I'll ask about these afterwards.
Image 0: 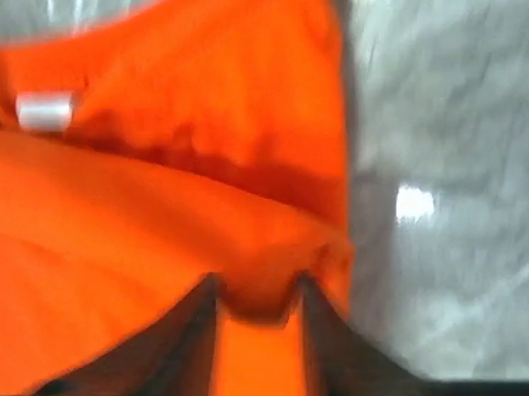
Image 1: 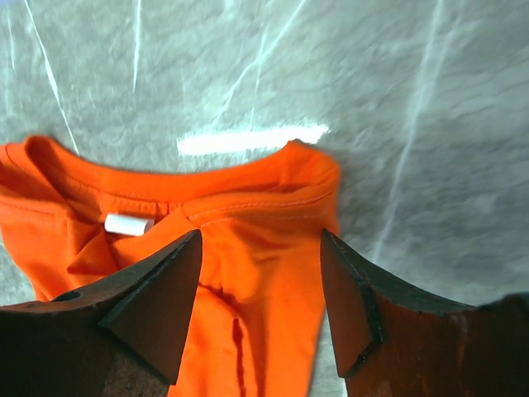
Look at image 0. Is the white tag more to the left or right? left
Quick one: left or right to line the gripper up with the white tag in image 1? left
